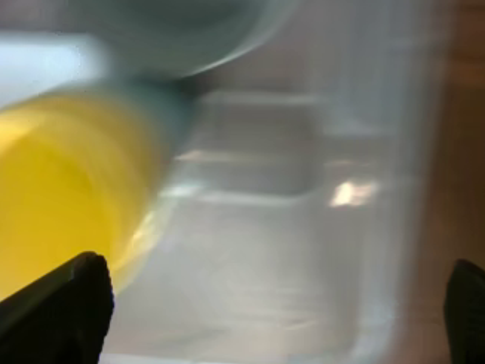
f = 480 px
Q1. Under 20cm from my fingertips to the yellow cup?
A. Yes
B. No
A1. A.

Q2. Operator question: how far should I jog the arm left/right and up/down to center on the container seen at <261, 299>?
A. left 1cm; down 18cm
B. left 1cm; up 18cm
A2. A.

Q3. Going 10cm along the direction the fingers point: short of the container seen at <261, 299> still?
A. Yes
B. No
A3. A.

